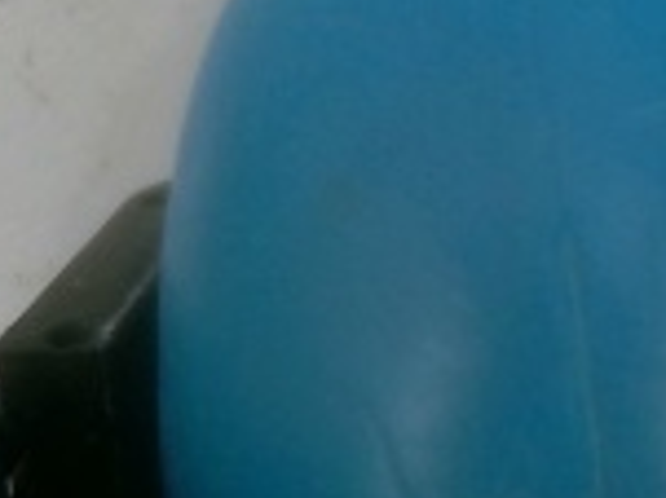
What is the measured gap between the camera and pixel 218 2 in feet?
0.68

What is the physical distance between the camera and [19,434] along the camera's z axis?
0.08 m

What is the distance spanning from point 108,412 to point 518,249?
34 millimetres

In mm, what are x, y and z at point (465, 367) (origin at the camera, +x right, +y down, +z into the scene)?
(9, 8, 64)

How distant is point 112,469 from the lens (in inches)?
3.09

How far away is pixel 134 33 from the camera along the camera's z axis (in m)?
0.21

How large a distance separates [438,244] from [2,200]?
18.0 centimetres

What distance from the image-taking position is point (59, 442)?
7.8 centimetres

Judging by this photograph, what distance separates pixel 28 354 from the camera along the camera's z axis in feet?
0.25

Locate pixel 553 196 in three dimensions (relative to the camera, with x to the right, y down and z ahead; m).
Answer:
(0.016, -0.004, 0.066)

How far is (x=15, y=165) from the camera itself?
0.733 feet

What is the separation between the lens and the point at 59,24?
0.21m

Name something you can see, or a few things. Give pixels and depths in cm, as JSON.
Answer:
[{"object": "blue bottle", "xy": [540, 271], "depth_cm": 6.5}]
